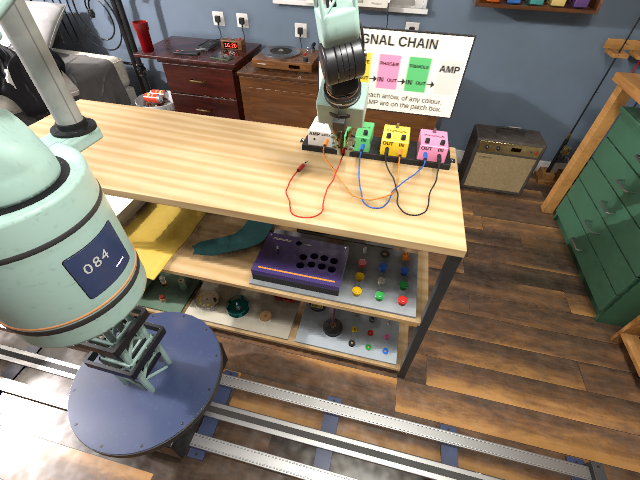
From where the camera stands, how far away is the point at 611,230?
159.3 centimetres

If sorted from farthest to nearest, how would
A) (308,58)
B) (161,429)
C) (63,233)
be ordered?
(308,58)
(161,429)
(63,233)

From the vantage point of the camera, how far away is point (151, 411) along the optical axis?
1.054 m

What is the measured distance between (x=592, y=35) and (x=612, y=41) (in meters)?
0.115

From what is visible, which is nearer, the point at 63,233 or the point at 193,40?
the point at 63,233

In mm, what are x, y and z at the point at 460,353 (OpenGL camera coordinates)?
(636, -514, -1491)

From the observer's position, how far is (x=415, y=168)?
43.53 inches

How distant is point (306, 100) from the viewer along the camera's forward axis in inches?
80.52

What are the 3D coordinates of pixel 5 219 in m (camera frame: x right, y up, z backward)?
(-0.488, 0.032, -0.512)

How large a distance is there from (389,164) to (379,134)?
106.0 centimetres

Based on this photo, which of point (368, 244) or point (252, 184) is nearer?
point (252, 184)

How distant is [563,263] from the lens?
1.893 m

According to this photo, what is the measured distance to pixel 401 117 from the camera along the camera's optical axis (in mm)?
1982

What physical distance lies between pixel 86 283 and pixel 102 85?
7.735 feet

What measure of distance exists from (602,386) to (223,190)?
172.6 cm

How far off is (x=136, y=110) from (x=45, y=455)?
4.424 feet

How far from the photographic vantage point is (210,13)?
2.314m

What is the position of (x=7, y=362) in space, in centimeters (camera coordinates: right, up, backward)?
(-134.8, -52.8, -142.0)

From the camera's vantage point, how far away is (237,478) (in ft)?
3.761

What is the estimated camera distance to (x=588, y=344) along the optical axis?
5.036 feet

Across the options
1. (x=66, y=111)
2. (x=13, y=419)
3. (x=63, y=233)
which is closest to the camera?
(x=63, y=233)

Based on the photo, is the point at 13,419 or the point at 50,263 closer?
the point at 50,263

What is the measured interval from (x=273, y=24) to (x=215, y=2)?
1.384 ft
